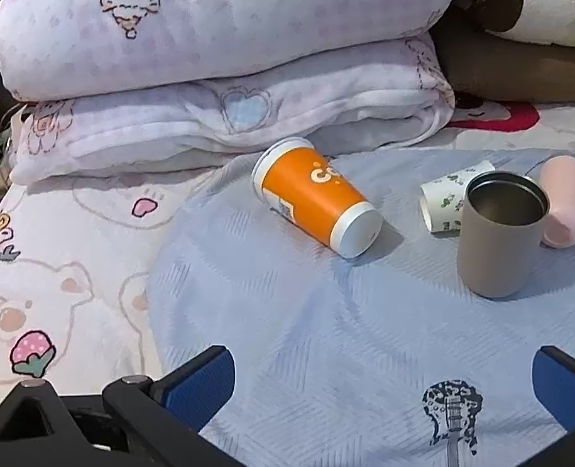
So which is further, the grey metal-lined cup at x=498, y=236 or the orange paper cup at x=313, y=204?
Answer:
The orange paper cup.
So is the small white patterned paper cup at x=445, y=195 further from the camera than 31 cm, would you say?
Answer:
Yes.
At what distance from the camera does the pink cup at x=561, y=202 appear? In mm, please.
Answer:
421 mm.
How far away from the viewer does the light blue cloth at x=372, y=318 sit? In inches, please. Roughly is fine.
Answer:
17 in.
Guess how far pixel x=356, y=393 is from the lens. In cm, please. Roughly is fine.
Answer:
38 cm.
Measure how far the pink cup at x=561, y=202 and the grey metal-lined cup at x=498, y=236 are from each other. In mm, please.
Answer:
127 mm.
